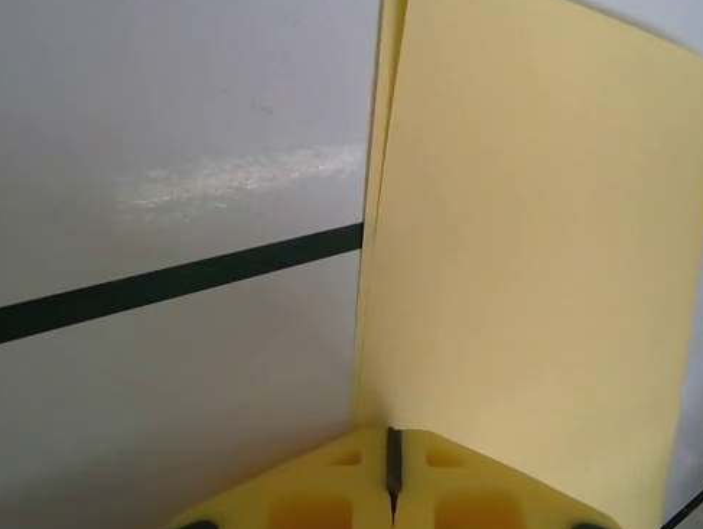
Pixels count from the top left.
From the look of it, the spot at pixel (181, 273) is 0.075 metres from the camera.
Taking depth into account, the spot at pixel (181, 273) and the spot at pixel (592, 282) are 0.087 metres apart.
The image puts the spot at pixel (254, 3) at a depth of 0.075 metres.
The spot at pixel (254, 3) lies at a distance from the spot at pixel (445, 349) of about 0.063 metres.
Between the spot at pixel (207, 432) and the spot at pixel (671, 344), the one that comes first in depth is the spot at pixel (207, 432).
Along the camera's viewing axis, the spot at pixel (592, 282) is 0.121 metres out.
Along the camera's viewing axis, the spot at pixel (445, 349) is 0.101 metres out.
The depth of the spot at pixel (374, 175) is 0.089 metres.
